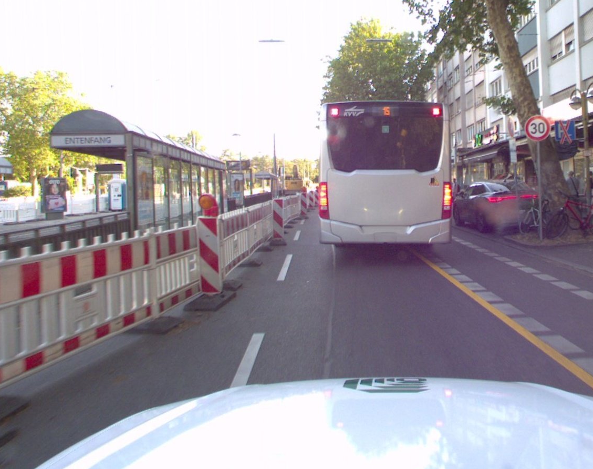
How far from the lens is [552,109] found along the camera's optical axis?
1902 centimetres

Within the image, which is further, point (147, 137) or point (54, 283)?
point (147, 137)

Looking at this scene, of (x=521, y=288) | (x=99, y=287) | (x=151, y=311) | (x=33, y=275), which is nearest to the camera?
(x=33, y=275)

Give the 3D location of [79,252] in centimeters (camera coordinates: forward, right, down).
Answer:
(483, -182, 13)

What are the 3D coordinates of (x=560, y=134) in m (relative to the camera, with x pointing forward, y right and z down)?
(14.07, 8.01, -2.93)

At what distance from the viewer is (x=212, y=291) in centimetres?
722

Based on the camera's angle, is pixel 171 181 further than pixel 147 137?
Yes

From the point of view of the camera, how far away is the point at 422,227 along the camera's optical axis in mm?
9106

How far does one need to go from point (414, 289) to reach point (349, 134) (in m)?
3.29

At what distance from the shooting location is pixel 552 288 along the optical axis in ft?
23.1

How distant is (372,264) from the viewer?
32.4 ft

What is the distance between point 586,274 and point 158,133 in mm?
11986

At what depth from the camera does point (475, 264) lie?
368 inches

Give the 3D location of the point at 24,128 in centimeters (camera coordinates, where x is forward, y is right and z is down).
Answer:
(6433, -3070, -1252)

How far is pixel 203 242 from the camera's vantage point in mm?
7064

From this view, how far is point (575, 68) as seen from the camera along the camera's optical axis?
20623 millimetres

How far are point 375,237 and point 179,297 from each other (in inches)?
154

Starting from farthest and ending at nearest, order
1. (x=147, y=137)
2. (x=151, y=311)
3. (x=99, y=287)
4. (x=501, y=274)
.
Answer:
(x=147, y=137) → (x=501, y=274) → (x=151, y=311) → (x=99, y=287)

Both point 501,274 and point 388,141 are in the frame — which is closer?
point 501,274

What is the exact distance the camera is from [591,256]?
9.45 m

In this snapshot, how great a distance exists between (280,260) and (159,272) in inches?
192

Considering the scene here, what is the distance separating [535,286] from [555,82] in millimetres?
19877

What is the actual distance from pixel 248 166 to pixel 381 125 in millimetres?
27388
